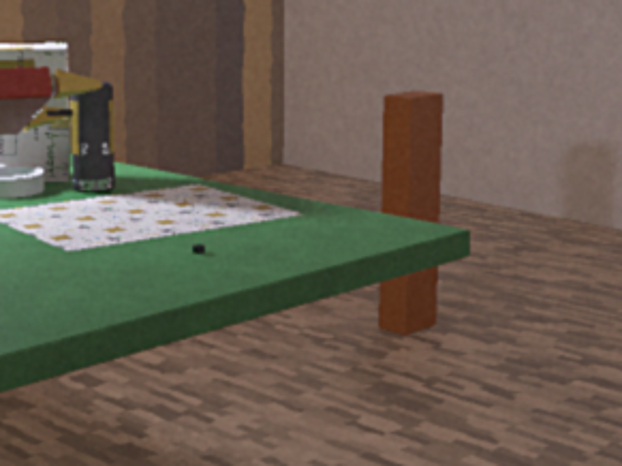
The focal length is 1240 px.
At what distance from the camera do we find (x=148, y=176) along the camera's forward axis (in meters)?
1.610

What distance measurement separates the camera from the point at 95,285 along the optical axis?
1099 millimetres

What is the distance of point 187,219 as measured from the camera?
1.366 metres

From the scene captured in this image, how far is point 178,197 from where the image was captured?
1478 millimetres

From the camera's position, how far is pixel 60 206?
55.94 inches

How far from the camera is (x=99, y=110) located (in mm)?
1473
